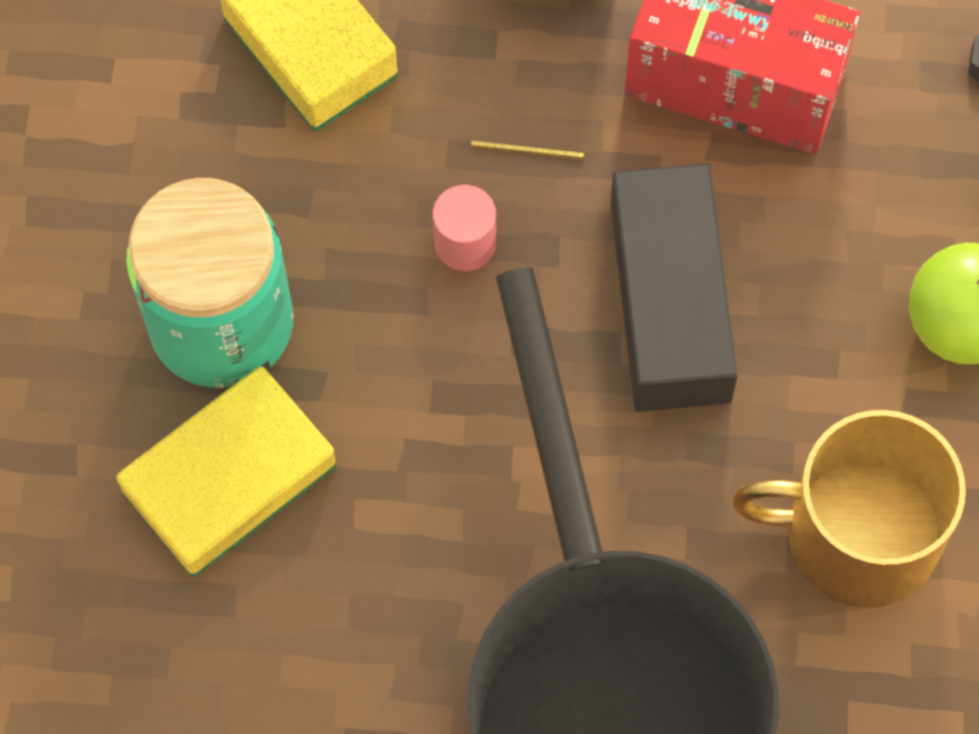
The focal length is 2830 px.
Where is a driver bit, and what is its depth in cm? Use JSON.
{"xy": [527, 150], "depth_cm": 175.6}
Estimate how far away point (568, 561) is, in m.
1.570
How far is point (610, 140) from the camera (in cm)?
176.3
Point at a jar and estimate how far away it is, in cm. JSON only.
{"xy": [210, 281], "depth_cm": 159.5}
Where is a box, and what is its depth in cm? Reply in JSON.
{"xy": [744, 63], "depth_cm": 169.2}
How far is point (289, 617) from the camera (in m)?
1.658
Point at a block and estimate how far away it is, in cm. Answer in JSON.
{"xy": [673, 288], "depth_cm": 167.4}
